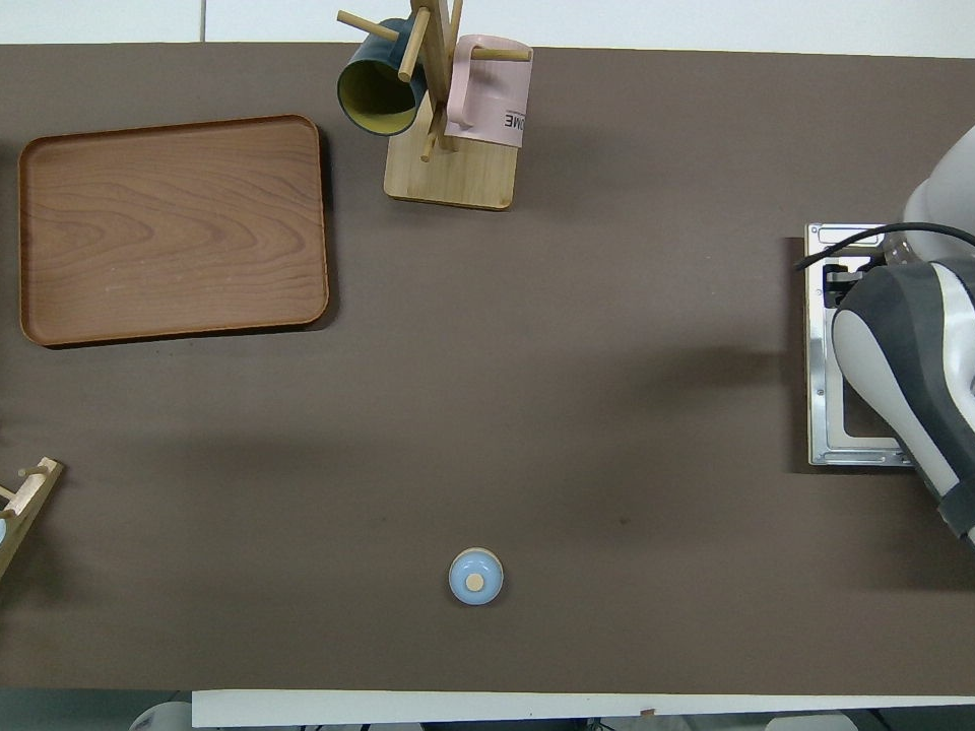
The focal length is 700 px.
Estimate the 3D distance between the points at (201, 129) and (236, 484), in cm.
44.6
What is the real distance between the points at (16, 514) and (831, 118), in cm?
109.3
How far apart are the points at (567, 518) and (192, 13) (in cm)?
79.2
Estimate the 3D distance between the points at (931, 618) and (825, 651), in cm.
13.7
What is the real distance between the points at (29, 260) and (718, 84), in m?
0.885
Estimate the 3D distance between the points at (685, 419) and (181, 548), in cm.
61.9
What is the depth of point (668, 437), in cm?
84.5
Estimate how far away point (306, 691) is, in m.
0.817
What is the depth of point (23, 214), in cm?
86.2
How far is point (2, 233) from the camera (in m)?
0.866
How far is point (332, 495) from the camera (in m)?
0.842
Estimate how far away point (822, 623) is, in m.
0.826
